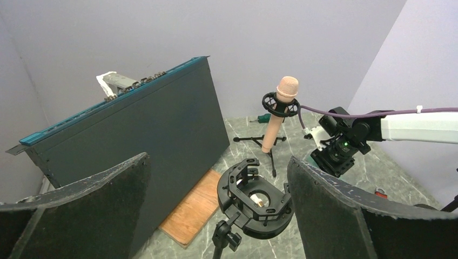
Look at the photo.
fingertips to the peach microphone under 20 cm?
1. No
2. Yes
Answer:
1
